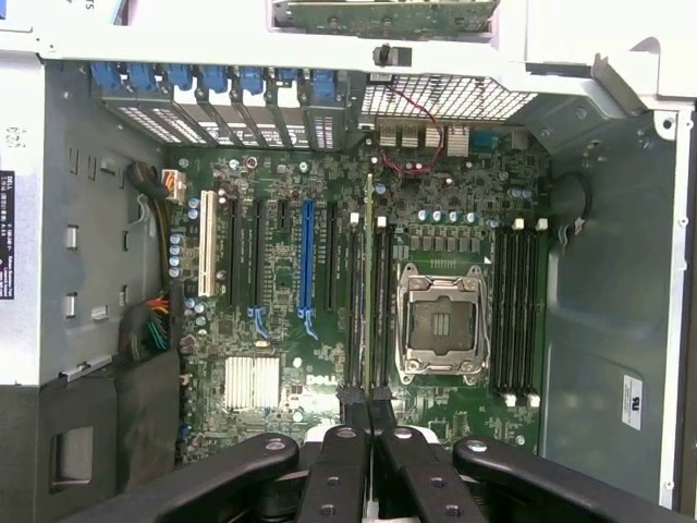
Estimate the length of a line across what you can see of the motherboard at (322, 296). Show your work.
Physical size ≈ 30.5 cm
Edges: (183, 301), (544, 289)
Size in pixels = √((544 - 183)² + (301 - 289)²) = 361 px
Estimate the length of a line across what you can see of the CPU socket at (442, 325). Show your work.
Physical size ≈ 8.3 cm
Edges: (442, 276), (442, 374)
Size in pixels = 374 - 276 = 98 px
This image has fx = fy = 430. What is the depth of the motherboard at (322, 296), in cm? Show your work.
Depth = focal length × physical size / size in pixels = 430 × 30.5 / 361 = 36.3 cm
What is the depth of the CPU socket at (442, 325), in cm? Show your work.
Depth = focal length × physical size / size in pixels = 430 × 8.3 / 98 = 36.4 cm
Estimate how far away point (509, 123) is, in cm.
33.0
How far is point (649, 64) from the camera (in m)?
0.220
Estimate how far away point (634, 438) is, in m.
0.254
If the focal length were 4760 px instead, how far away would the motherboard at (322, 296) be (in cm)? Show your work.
Depth = focal length × physical size / size in pixels = 4760 × 30.5 / 361 = 402.2 cm
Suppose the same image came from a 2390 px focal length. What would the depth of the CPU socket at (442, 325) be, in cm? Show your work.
Depth = focal length × physical size / size in pixels = 2390 × 8.3 / 98 = 202.4 cm
